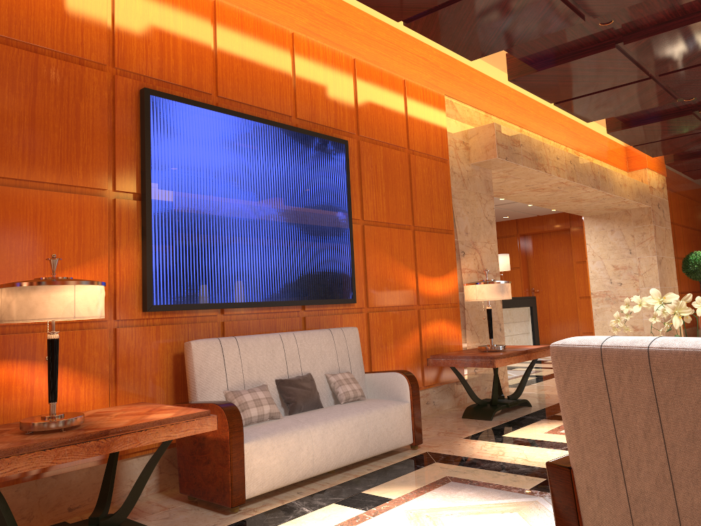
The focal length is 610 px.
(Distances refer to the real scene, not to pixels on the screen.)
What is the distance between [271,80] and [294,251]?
4.58ft

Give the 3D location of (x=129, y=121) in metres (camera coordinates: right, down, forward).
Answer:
(-1.42, -0.75, 3.90)

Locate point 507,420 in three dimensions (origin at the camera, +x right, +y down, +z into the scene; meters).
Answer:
(1.44, 1.66, 5.55)

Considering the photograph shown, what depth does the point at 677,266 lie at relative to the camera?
13.9m

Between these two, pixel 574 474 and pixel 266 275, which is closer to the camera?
pixel 574 474

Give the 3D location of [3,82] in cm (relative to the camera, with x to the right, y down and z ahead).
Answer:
(-192, -86, 335)

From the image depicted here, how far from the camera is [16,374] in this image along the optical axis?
10.6 feet

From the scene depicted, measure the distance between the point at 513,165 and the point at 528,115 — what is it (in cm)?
157

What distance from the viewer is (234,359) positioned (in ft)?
13.0

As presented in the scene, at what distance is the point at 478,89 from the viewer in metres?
7.60

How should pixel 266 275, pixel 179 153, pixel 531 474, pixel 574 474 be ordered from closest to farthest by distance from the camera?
pixel 574 474
pixel 531 474
pixel 179 153
pixel 266 275

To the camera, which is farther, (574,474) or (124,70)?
(124,70)

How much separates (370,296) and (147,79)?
2.65 metres

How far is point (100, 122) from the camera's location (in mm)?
3756

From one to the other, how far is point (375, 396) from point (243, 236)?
1.64m

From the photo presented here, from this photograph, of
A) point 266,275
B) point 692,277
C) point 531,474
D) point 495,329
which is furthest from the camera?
point 692,277

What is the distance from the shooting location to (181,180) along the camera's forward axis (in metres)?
4.08

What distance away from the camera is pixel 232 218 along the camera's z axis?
437 centimetres

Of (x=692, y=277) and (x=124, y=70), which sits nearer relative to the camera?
(x=124, y=70)

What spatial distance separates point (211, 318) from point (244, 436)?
3.23ft

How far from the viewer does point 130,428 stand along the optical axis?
2.79 m

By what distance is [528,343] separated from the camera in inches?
448

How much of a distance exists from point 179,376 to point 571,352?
9.35 ft
